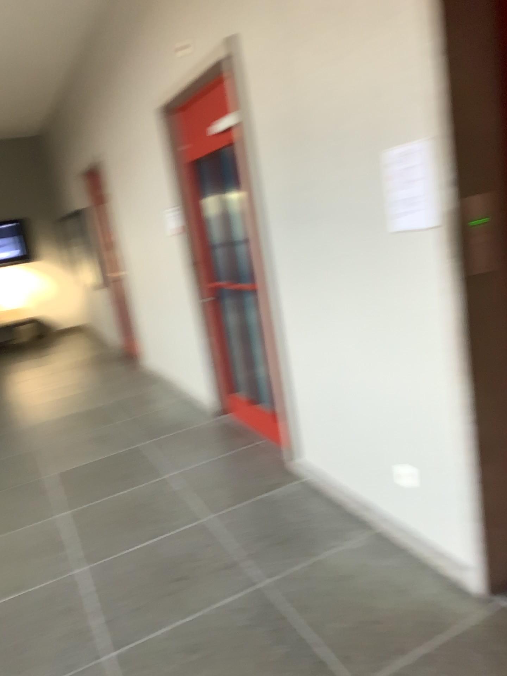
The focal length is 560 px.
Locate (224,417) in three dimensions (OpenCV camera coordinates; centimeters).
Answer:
(-24, 65, 446)

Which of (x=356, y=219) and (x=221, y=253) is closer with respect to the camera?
(x=356, y=219)

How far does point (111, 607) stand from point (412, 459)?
4.78 feet

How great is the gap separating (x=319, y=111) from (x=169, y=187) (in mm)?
2276

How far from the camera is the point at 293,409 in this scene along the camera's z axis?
3318mm

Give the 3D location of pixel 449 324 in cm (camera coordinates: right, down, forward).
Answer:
(70, -4, 203)

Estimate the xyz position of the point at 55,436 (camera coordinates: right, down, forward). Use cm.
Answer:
(-169, 84, 473)

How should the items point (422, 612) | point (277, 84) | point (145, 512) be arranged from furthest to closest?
point (145, 512), point (277, 84), point (422, 612)

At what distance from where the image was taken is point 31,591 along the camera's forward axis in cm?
264

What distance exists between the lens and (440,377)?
2133mm

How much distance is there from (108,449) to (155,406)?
2.67ft

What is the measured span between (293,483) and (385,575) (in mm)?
996

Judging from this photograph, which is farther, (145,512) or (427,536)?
(145,512)

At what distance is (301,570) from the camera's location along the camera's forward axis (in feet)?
8.05

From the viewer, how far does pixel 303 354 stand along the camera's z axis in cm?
307

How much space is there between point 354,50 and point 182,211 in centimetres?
243

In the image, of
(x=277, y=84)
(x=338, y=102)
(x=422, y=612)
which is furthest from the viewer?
(x=277, y=84)

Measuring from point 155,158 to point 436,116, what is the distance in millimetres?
3183

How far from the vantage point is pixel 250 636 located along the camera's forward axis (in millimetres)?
2123

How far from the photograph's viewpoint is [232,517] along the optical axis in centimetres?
298

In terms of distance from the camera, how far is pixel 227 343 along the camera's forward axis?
4.36 metres

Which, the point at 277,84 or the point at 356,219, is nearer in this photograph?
the point at 356,219

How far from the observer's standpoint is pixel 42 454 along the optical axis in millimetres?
4367
